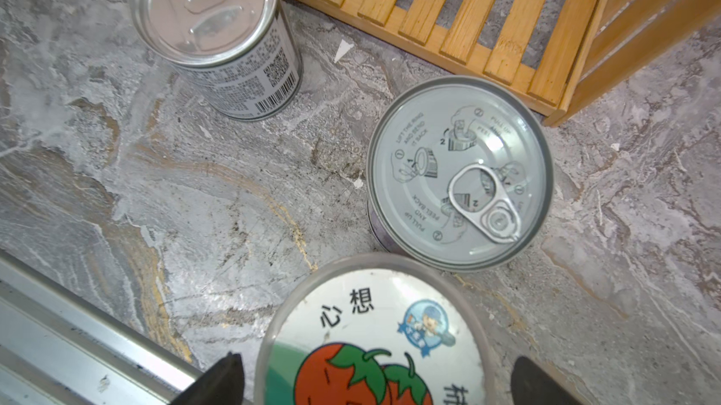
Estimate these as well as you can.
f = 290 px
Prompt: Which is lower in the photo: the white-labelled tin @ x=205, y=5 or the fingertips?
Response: The fingertips

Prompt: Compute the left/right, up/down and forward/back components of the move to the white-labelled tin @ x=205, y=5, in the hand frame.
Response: Left 3.6 inches, up 4.3 inches and forward 4.5 inches

